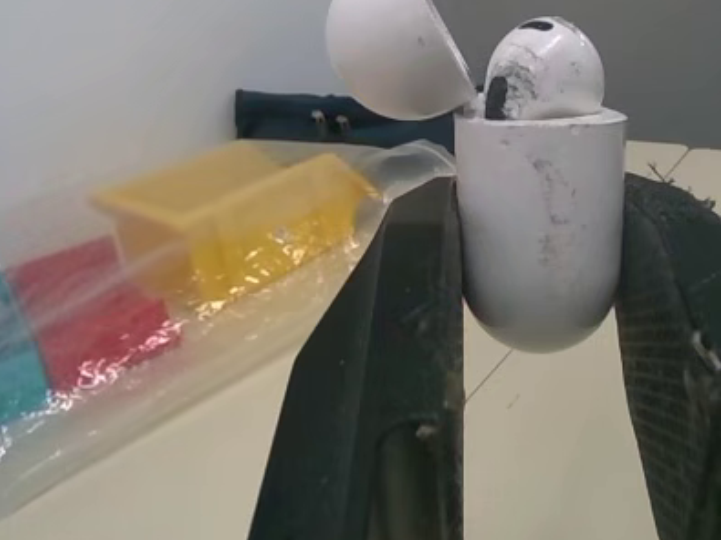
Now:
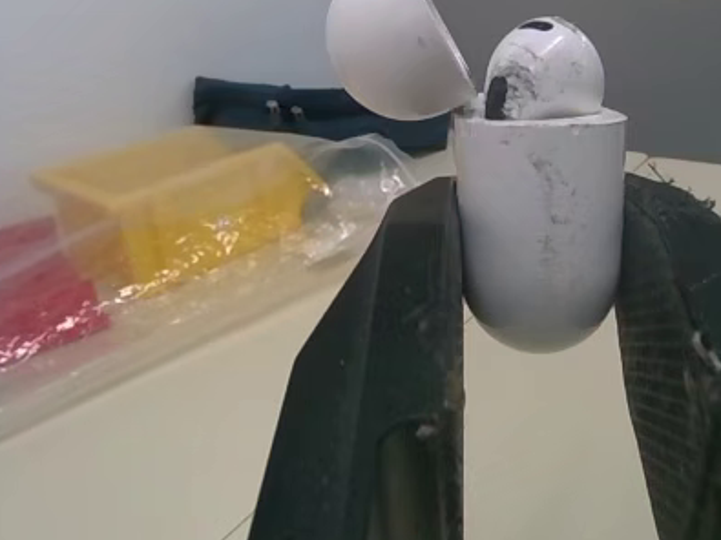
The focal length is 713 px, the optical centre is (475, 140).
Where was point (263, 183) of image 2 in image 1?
[320, 194]
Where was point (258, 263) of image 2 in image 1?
[326, 275]
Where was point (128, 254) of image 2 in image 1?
[200, 272]
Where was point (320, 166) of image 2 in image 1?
[372, 175]
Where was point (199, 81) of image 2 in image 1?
[240, 94]
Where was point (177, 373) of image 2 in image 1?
[262, 386]
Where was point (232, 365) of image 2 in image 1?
hidden
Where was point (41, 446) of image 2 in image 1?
[142, 464]
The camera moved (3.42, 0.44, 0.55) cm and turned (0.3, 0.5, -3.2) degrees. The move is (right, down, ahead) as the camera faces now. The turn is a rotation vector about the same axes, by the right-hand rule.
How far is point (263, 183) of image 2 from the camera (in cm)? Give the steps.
In image 1: (320, 194)
Lens distortion: small
Corrected for the turn = (320, 194) rotated by (-0.3, -0.5, 3.2) degrees = (311, 189)
Disparity in x = 311 - 263 = 48 px
Pixels from centre = 311 - 475 = -164 px
Depth = (focal length * move right - pixels from centre * move ahead) / disparity = (713 * 3.42 - (-164) * 0.55) / 48 = (2438.46 - (-90.2)) / 48 = 2528.66 / 48 = 52.7 cm
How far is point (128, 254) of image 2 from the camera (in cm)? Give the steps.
In image 1: (200, 272)
Lens distortion: small
Corrected for the turn = (200, 272) rotated by (-0.3, -0.5, 3.2) degrees = (185, 261)
Disparity in x = 185 - 128 = 57 px
Pixels from centre = 185 - 475 = -290 px
Depth = (focal length * move right - pixels from centre * move ahead) / disparity = (713 * 3.42 - (-290) * 0.55) / 57 = (2438.46 - (-159.5)) / 57 = 2597.96 / 57 = 45.6 cm
